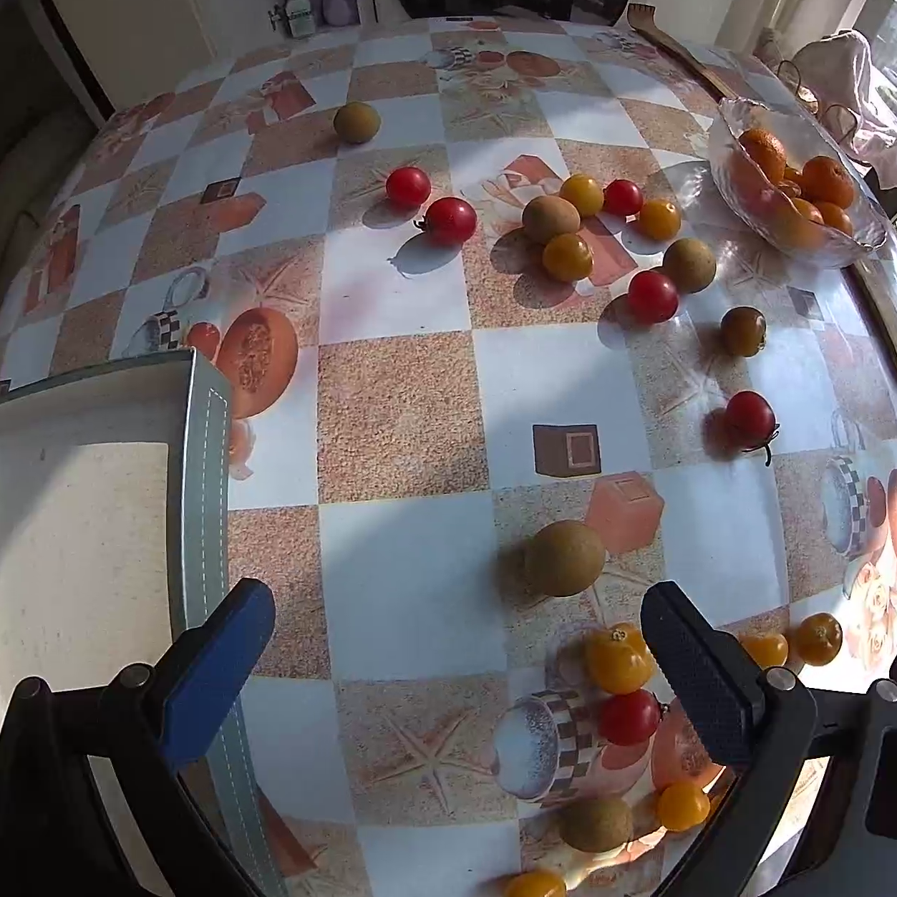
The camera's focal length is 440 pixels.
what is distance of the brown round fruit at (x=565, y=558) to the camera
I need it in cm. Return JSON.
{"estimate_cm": 13.3}

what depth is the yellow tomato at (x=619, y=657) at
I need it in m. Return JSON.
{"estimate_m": 0.127}

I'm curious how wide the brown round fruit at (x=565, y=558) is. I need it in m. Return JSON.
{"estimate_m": 0.028}

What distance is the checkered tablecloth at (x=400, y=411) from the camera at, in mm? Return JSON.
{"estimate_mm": 167}

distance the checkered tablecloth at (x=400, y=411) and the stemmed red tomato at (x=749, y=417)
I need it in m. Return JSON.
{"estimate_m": 0.138}

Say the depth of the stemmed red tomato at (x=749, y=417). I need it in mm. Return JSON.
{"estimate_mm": 147}

